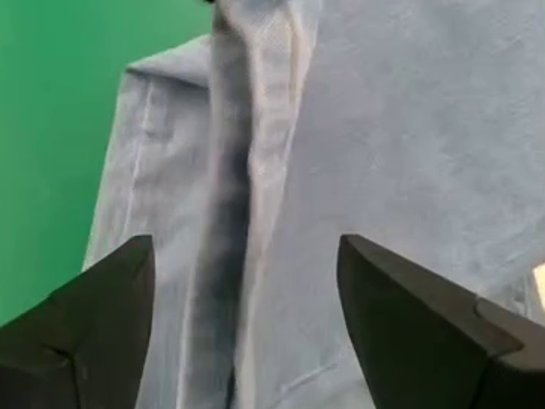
| the denim at [394, 108] distance from lens | 27.5 cm |
| deeper of the spot at [330, 66] and the spot at [11, 209] | the spot at [330, 66] |
| the spot at [106, 176] camera range | 24.3 cm |
